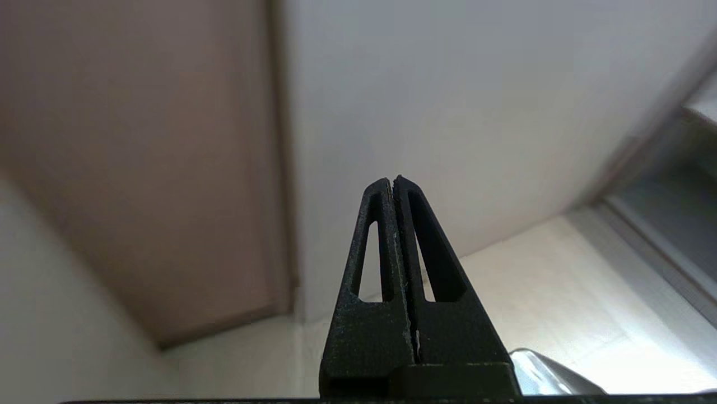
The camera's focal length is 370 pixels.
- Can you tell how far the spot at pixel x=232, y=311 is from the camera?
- approximately 31.7 in
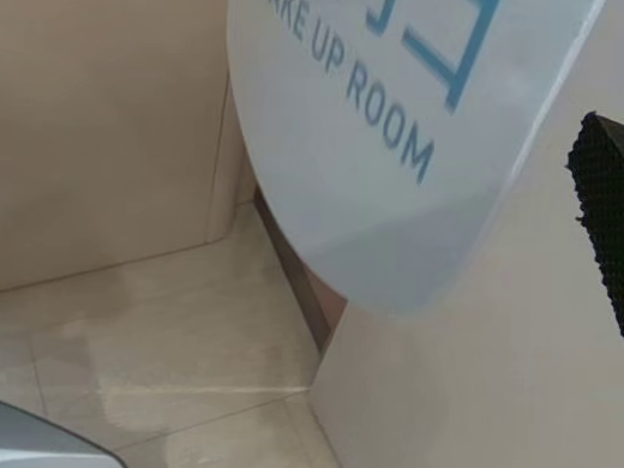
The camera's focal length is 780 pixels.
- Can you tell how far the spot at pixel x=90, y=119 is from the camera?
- approximately 33.5 in
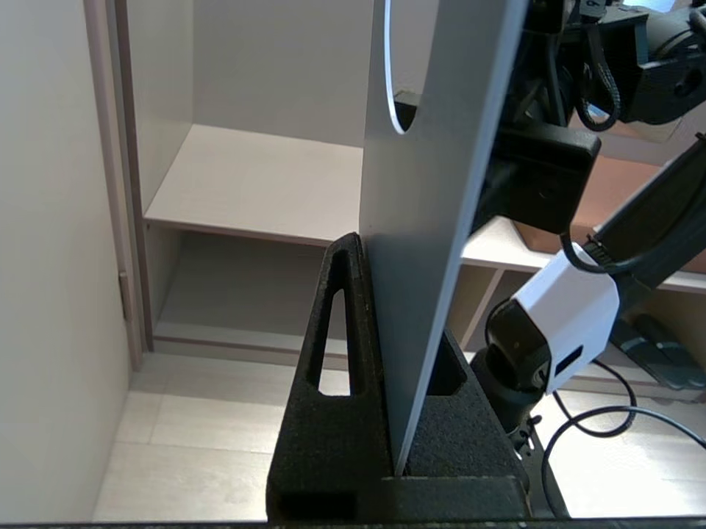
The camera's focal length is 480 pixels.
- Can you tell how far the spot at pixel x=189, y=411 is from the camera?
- approximately 41.3 in
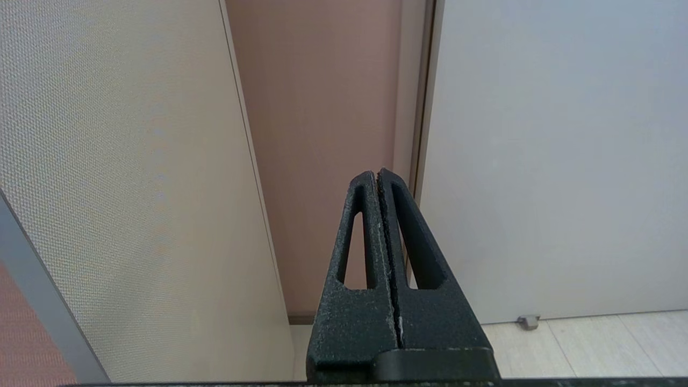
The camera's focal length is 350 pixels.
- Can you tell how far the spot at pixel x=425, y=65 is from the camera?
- approximately 21.1 in
